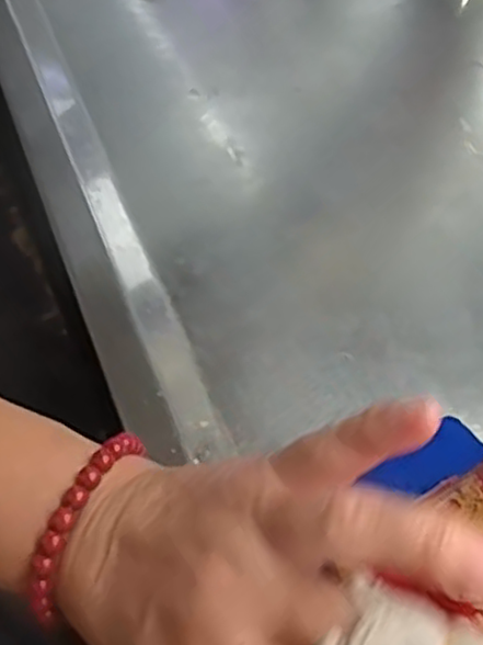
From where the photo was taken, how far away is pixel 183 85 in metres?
0.649

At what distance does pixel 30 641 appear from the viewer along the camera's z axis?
0.393m

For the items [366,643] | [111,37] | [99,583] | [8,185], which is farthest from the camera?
[8,185]

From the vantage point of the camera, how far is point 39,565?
0.246m

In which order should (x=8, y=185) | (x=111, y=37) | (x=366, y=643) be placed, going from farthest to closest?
(x=8, y=185) → (x=111, y=37) → (x=366, y=643)

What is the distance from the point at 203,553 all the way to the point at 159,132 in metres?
0.511

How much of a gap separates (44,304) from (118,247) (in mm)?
231

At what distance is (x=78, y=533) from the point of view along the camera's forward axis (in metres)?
0.248

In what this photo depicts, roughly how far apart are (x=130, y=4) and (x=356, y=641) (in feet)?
1.728

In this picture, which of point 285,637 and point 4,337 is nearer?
point 285,637

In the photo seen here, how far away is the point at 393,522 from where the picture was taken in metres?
0.185

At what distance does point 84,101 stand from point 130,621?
1.543 feet

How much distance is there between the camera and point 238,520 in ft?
0.695

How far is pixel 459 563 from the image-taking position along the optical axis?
18.1 centimetres

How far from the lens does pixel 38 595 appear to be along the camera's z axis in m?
0.249

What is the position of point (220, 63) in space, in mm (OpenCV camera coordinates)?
(-17, -222, 653)

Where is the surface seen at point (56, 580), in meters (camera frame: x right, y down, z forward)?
(-0.059, 0.083, 0.247)

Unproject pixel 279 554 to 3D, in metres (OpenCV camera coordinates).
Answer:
(0.010, 0.062, 0.201)

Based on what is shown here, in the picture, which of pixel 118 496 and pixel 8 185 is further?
pixel 8 185

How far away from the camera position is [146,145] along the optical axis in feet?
2.170

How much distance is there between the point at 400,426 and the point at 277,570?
0.165 ft

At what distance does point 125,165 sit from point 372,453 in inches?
20.11
